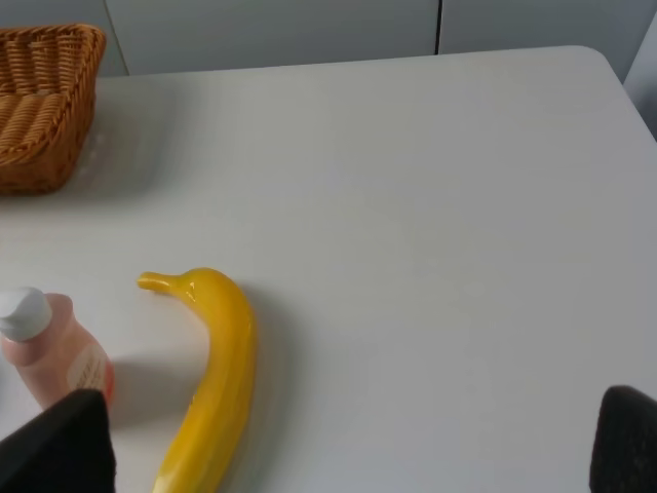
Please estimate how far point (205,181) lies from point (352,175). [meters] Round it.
roughly 0.13 meters
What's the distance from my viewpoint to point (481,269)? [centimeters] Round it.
roughly 47 centimeters
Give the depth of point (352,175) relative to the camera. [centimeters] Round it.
roughly 54 centimeters
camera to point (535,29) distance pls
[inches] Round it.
roughly 28 inches
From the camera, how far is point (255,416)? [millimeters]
roughly 399 millimeters
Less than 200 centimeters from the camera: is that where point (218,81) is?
yes
